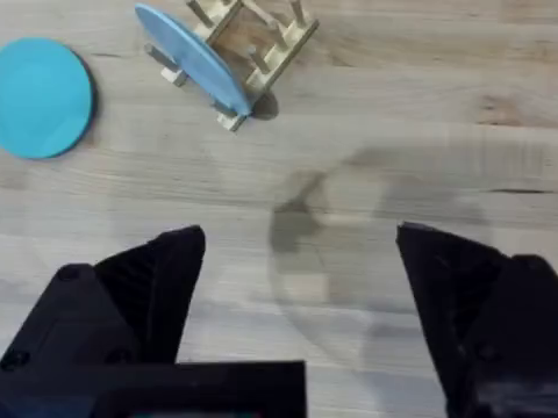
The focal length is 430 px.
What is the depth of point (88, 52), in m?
0.409
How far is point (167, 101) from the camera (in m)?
0.405
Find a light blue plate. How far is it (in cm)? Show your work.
Position in the image: (35, 85)
Edges: (35, 38), (35, 157)
Size in pixels = 157 − 38 = 119 px
True size ≈ 11.3 cm
Depth = focal length × true size ÷ size in pixels = 430 × 11.3 ÷ 119 = 40.8 cm
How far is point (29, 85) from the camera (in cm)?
41.0
